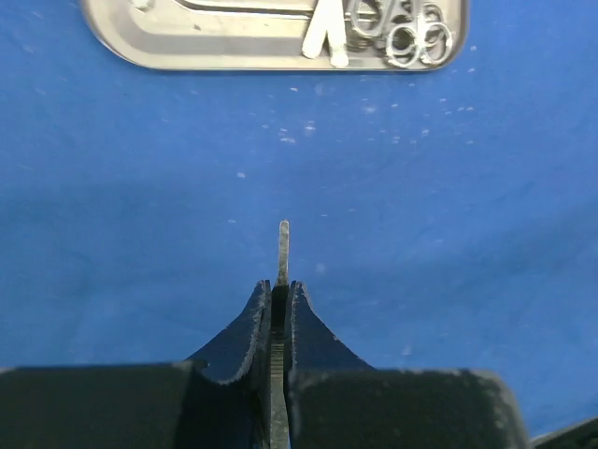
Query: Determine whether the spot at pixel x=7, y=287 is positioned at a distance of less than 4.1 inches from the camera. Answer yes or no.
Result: No
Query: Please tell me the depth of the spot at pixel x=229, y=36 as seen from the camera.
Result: It's roughly 8.6 inches from the lens.
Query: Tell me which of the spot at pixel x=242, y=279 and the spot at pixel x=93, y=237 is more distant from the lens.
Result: That would be the spot at pixel x=242, y=279.
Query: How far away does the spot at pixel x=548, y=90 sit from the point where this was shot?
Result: The camera is 12.0 inches from the spot at pixel x=548, y=90.
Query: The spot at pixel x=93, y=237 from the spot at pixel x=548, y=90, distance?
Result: It's about 14.3 inches.
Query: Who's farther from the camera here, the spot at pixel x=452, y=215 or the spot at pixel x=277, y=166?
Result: Probably the spot at pixel x=452, y=215.
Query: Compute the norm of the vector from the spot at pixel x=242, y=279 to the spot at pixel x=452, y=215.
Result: Best guess: 6.7 inches.
